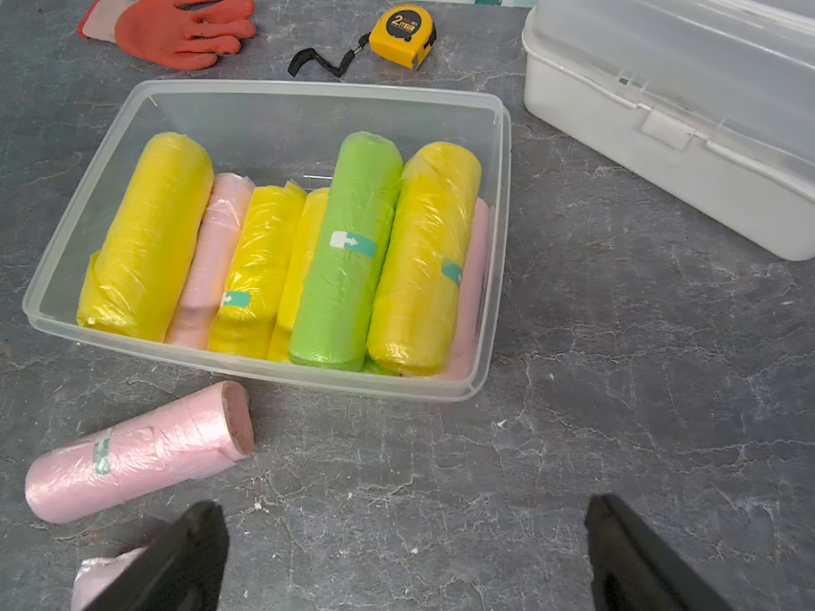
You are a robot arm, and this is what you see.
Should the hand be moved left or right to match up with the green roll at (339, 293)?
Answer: From what I can see, left.
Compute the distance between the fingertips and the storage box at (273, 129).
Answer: The gap is 13.7in.
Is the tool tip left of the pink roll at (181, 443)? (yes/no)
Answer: No.
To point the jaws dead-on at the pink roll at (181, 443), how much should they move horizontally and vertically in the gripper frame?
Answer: Go 5.6in left and 4.8in down.
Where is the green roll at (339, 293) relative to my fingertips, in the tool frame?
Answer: Shift 1.5in left, 1.2in down and 6.5in forward.
